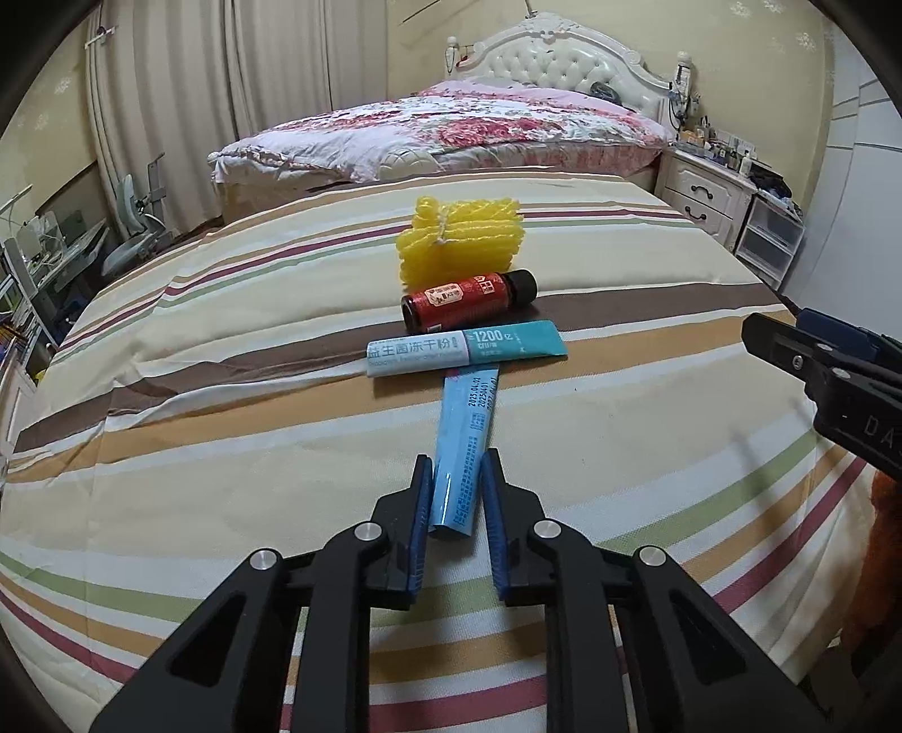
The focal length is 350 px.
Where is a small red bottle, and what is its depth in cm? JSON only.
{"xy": [449, 306], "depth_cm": 16.2}
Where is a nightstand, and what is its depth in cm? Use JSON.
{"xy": [709, 194], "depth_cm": 120.0}
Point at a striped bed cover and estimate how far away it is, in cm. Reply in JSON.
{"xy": [214, 421], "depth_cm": 14.2}
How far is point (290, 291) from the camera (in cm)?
21.0
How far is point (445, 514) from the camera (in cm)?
10.8
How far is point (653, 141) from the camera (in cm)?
105.2
